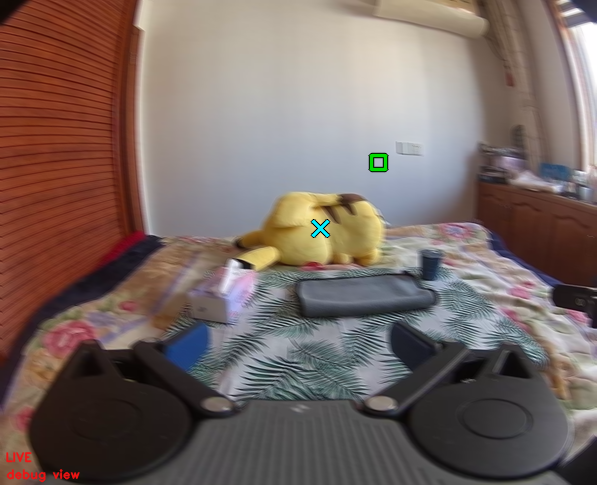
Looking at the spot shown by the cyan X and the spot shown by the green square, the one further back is the spot shown by the green square.
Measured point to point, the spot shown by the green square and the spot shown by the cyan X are 116 centimetres apart.
